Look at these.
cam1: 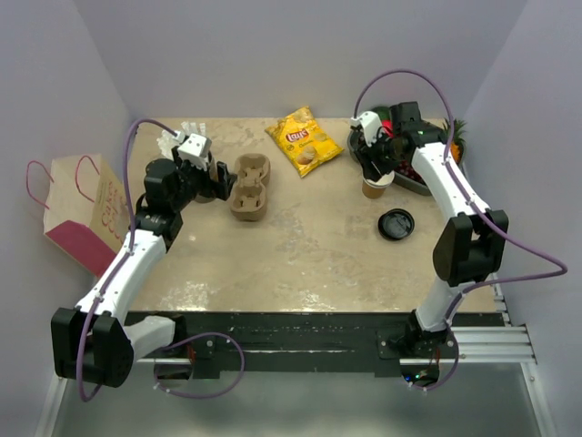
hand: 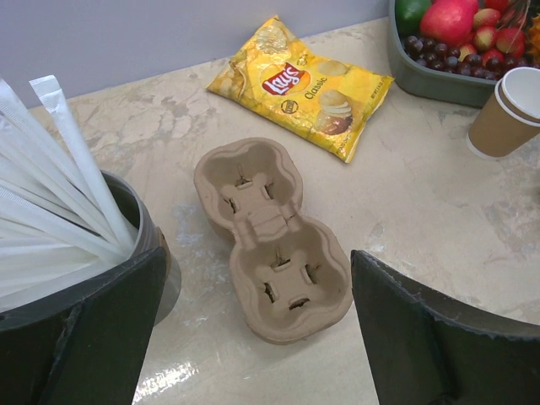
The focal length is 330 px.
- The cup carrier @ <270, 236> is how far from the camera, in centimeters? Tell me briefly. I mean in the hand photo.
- About 31.7 cm.
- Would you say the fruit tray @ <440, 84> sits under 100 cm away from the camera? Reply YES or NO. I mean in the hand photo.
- YES
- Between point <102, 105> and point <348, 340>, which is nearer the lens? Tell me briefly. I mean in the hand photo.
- It's point <348, 340>.
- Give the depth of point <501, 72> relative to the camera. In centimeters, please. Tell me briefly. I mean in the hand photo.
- Point <501, 72> sits about 52.9 cm away.
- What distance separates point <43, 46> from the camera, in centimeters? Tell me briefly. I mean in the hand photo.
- 42.0 cm or so.
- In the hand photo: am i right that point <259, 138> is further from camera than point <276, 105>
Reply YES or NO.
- NO
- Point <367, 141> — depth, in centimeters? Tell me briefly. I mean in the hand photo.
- 48.3 cm or so.
